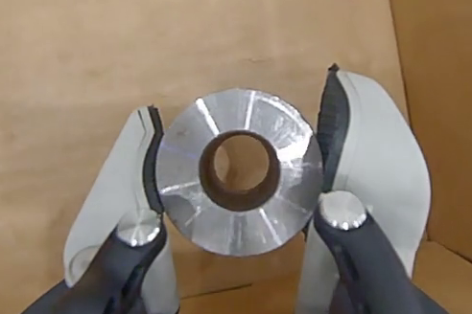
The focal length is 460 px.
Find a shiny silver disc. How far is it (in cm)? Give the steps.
Location: (223, 217)
Edge pixels: (214, 94), (265, 252)
Size in the image = sqrt((265 - 214)^2 + (252 - 94)^2) = 166 px
Physical size ≈ 4.0 cm
Depth = focal length * physical size / size in the image = 460 * 4.0 / 166 = 11.1 cm
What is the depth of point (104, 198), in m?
0.10
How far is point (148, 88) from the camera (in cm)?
16.7
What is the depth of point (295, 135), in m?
0.11
